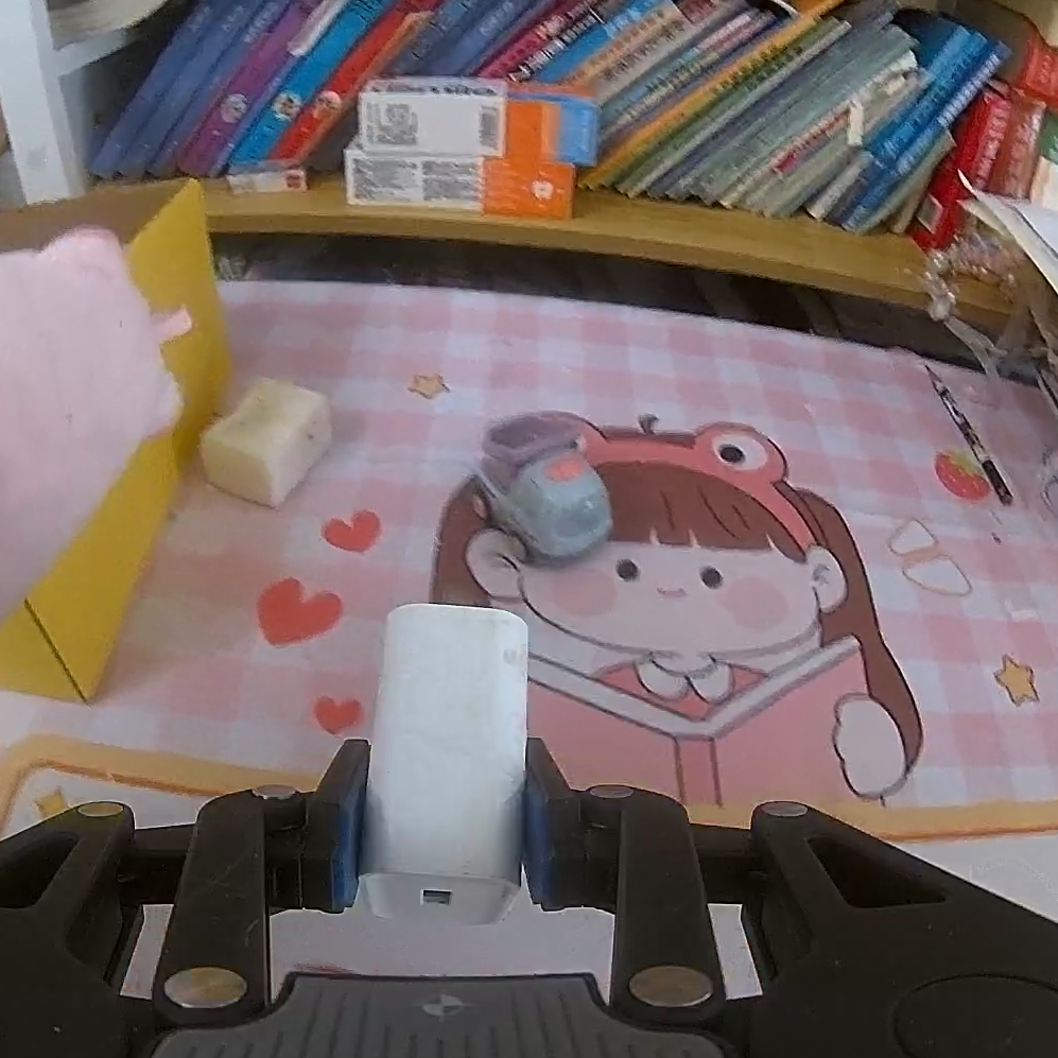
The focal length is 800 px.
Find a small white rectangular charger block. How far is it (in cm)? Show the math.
Location: (277, 434)
Edges: (224, 491), (307, 389)
Span in pixels = √((307 - 224)² + (491 - 389)²) = 132 px
True span ≈ 6.2 cm
Distance = focal length · true span / span in pixels = 800 · 6.2 / 132 = 37.6 cm
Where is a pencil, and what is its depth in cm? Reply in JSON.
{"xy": [942, 391], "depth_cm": 42.8}
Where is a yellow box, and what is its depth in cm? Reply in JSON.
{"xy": [52, 645], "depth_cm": 26.0}
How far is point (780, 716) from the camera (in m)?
0.285
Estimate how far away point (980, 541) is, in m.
0.347
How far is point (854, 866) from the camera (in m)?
0.075
